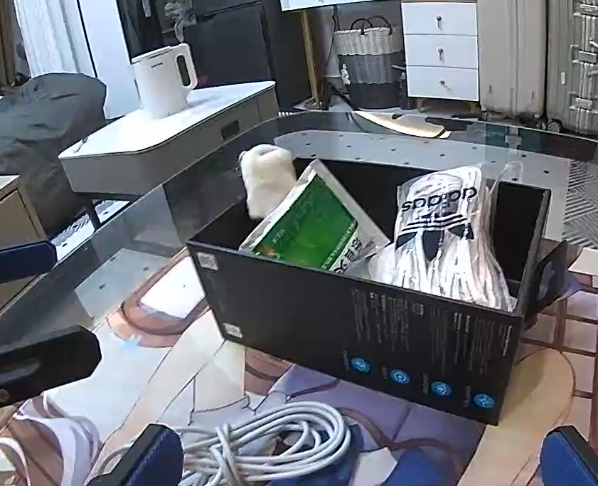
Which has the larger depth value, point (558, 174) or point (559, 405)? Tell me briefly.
I'd go with point (558, 174).

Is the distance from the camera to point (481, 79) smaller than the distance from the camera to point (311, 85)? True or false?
true

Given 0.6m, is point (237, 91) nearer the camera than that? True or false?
false

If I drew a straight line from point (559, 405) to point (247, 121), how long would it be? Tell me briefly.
~1.30m

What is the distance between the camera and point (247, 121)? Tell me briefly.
It's 1.36m away.

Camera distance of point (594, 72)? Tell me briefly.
The depth is 1.39m.

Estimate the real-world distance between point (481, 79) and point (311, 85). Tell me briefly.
The distance is about 1.05m.

